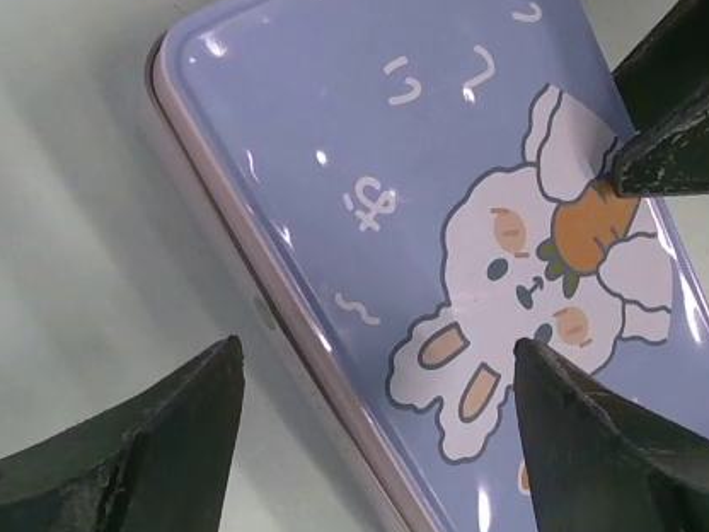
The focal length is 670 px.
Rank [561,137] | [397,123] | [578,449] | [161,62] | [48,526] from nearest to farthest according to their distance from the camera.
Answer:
[48,526] → [578,449] → [161,62] → [397,123] → [561,137]

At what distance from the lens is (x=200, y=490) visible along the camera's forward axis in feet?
0.38

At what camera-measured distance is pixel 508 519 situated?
0.18 meters

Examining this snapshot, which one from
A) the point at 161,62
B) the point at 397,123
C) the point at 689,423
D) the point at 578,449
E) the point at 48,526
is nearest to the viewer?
the point at 48,526

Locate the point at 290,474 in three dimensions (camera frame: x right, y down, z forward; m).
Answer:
(-0.021, 0.068, 0.215)

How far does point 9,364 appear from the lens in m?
0.18

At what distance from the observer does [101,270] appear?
7.37 inches

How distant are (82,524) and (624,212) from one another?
17.7 cm

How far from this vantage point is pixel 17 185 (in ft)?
0.58

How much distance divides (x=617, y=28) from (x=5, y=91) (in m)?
0.23

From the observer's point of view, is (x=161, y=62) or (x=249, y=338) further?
(x=249, y=338)

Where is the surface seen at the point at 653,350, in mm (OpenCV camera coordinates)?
(97, 27, 210)

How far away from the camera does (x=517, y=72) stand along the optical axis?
7.24 inches

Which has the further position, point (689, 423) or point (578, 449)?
point (689, 423)

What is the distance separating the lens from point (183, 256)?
197mm

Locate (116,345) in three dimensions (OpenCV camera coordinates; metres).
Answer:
(-0.067, 0.022, 0.190)

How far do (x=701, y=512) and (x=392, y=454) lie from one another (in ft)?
0.37

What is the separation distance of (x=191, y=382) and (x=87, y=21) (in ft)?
0.38

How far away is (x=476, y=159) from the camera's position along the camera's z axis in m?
0.18

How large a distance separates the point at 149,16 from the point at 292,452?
138 millimetres

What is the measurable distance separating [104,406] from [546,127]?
0.485 ft

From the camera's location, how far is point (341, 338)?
16.2 centimetres
